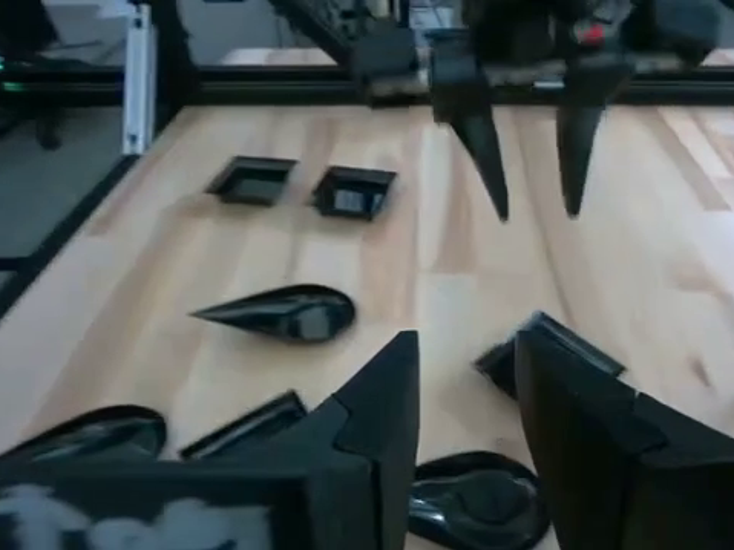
Query: how far left-right is the small black square plate at (252, 181) relative to the hand
In metres, please. No need to be exact. Answer in JSON. Count right as positive.
Result: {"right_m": -0.17}
Query: How far does the TCP still need to travel forward to reach the level of the small black square plate at (252, 181)? In metres, please. No need to be exact. Answer in JSON.
Result: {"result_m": 0.34}
